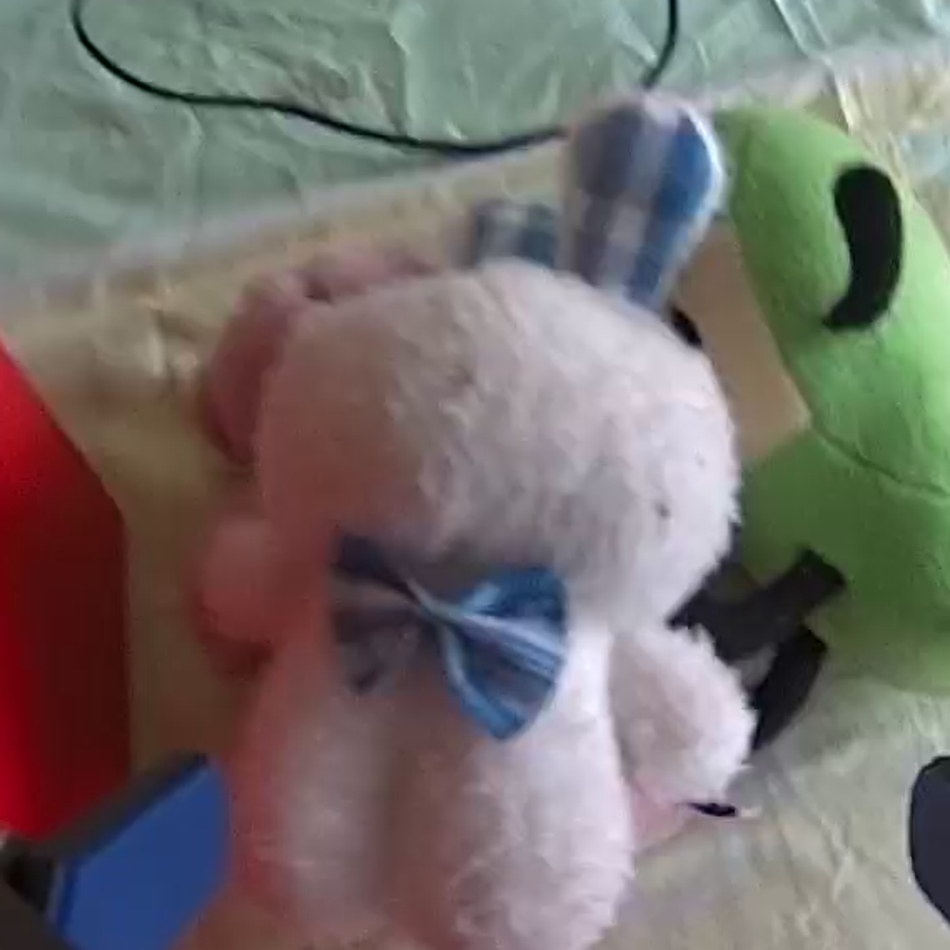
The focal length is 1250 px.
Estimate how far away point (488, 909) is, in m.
0.183
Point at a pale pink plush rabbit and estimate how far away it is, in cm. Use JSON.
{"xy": [493, 456], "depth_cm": 18.3}
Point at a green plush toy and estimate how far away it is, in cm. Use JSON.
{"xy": [902, 546], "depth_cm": 21.8}
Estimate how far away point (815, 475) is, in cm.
22.4
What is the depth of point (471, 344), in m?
0.184
